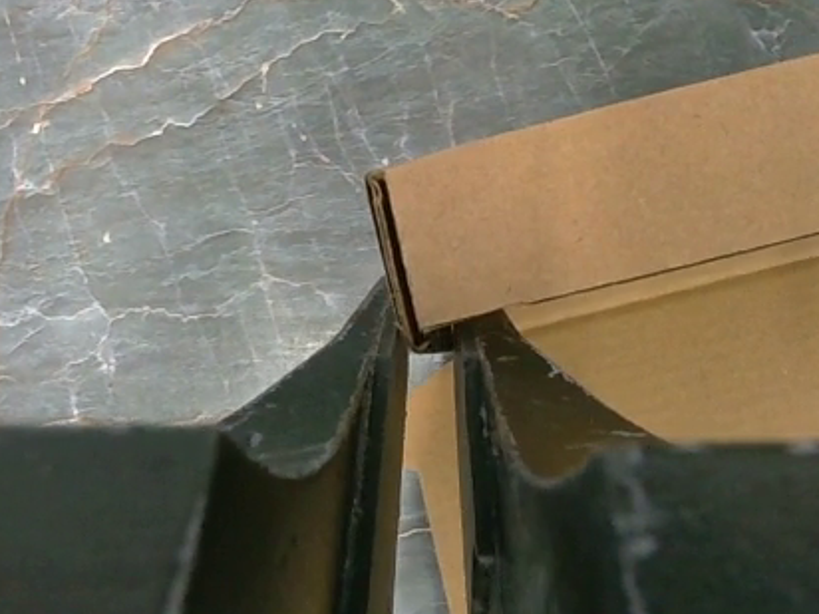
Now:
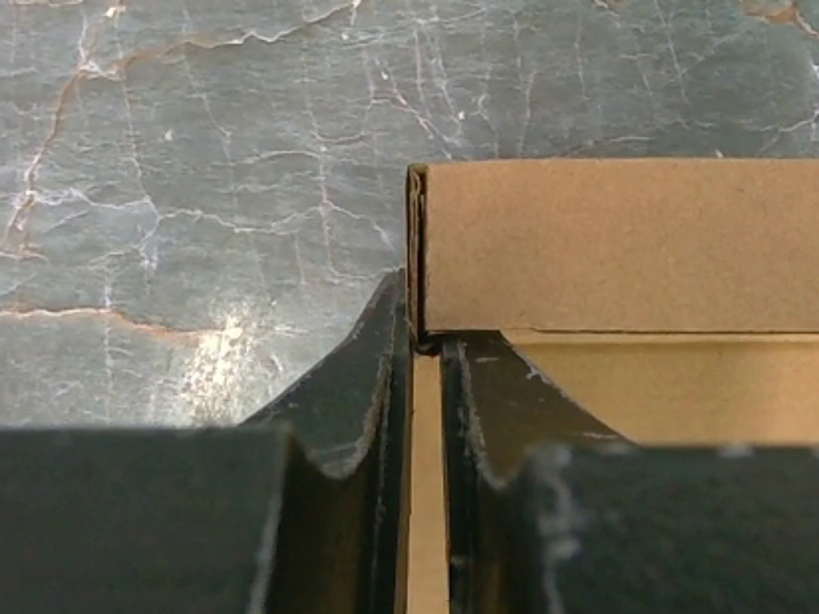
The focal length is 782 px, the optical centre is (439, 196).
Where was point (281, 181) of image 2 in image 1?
[219, 263]
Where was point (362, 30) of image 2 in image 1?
[275, 96]
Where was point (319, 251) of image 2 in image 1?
[266, 326]
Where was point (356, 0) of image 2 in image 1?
[265, 67]
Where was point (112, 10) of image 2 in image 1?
[37, 127]
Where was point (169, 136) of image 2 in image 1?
[108, 238]
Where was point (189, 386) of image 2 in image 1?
hidden
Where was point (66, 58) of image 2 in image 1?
[3, 182]
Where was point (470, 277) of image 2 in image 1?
moved
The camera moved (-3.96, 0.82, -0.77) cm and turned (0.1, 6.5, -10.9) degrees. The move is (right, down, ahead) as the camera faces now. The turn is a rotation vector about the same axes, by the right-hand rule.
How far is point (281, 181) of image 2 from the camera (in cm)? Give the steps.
In image 1: (219, 263)
Lens distortion: small
With the camera's turn undone = (219, 263) rotated by (-0.1, -6.5, 10.9) degrees = (111, 214)
Disparity in x = 111 − 281 = -170 px
Pixels from centre = 111 − 439 = -328 px
Depth = (focal length × move right − pixels from centre × move ahead) ÷ disparity = (782 × (-3.96) − (-328) × (-0.77)) ÷ (-170) = (-3096.72 − 252.56) ÷ (-170) = -3349.28 ÷ (-170) = 19.7 cm
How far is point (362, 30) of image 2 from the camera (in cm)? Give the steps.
In image 1: (275, 96)
Lens distortion: small
With the camera's turn undone = (275, 96) rotated by (-0.1, -6.5, 10.9) degrees = (203, 56)
Disparity in x = 203 − 362 = -159 px
Pixels from centre = 203 − 439 = -236 px
Depth = (focal length × move right − pixels from centre × move ahead) ÷ disparity = (782 × (-3.96) − (-236) × (-0.77)) ÷ (-159) = (-3096.72 − 181.72) ÷ (-159) = -3278.44 ÷ (-159) = 20.6 cm
